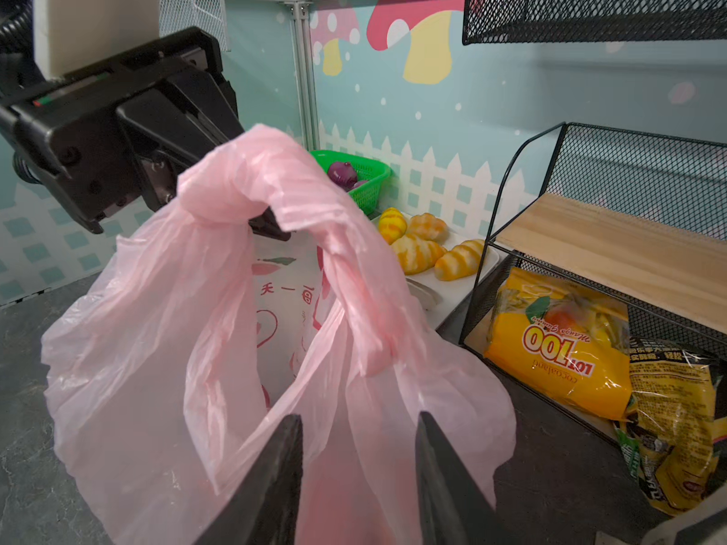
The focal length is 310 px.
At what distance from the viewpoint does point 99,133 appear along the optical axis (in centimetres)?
12.1

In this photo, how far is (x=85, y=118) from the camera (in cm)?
11.4

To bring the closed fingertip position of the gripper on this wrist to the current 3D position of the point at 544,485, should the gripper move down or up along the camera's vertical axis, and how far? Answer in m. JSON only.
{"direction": "down", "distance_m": 0.142}

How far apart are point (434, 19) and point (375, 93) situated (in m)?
0.179

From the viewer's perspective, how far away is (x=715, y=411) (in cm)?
27.2

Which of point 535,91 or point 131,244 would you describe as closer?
point 131,244

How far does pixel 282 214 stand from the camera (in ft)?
0.266

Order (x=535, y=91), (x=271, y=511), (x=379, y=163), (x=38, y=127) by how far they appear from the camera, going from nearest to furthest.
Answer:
(x=271, y=511) → (x=38, y=127) → (x=535, y=91) → (x=379, y=163)

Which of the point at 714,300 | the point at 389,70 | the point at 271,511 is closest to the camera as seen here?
the point at 271,511

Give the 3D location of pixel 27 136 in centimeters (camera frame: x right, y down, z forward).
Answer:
(-12.9, -4.9, 11.3)

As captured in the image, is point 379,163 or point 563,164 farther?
point 379,163

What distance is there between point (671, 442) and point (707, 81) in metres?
0.358

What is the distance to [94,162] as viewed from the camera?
0.417 feet

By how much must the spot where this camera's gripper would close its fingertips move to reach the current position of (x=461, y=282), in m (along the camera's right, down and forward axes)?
(0.169, -0.033, 0.429)

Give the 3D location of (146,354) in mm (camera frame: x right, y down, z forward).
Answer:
(-88, 31, 124)

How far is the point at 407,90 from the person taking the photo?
1.969ft

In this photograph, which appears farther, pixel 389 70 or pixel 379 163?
pixel 379 163

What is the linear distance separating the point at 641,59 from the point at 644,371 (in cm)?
34.0

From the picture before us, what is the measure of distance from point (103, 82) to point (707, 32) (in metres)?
0.380

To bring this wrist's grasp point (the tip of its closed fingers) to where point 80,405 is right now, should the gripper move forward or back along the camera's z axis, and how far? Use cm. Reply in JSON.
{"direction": "forward", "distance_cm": 3.1}

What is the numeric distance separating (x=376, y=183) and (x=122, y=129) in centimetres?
55.2

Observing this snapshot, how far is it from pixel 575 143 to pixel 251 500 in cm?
55.2

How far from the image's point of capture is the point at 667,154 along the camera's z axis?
382 mm

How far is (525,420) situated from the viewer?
34.7cm

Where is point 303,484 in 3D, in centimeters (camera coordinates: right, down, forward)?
(-2.0, 6.7, 10.5)

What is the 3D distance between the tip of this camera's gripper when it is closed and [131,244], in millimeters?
101

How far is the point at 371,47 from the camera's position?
0.619 meters
